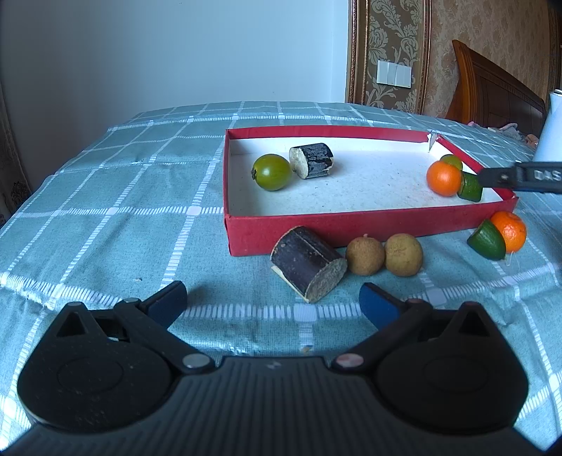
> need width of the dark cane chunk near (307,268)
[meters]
0.031 meters
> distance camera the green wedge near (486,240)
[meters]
0.163 meters
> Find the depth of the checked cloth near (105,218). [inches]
8.4 inches
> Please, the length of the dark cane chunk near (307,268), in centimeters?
4.4 centimeters
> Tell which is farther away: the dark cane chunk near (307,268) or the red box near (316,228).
the red box
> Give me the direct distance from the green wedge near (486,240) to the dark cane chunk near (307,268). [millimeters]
161 millimeters
